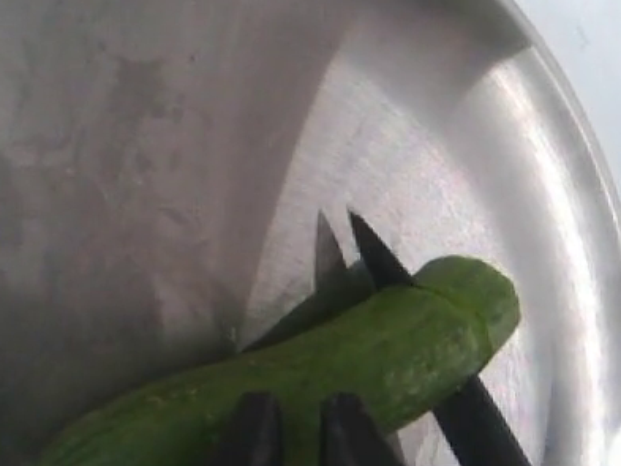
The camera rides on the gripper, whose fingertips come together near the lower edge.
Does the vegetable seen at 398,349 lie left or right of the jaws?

From what I can see, right.

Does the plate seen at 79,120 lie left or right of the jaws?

From what I can see, left.

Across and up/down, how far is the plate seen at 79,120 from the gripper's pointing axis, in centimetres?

Move the gripper 3.9 cm to the left and 4.3 cm up.

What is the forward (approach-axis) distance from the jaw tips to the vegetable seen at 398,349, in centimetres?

Roughly 2.2 cm.

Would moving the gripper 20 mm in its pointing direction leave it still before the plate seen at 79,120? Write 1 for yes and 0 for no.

1

